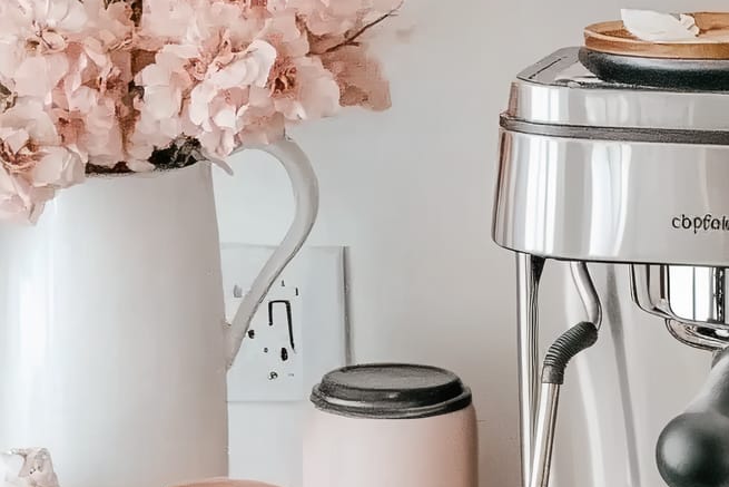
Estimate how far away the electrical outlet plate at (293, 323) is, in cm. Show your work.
Opposite edges: (263, 245), (263, 403)
True size ≈ 9.7 cm
Apparent size = 403 - 245 = 158 px
Focal length ≈ 3700 px
Distance from the camera = focal length × true size / apparent size = 3700 × 9.7 / 158 = 227.2 cm
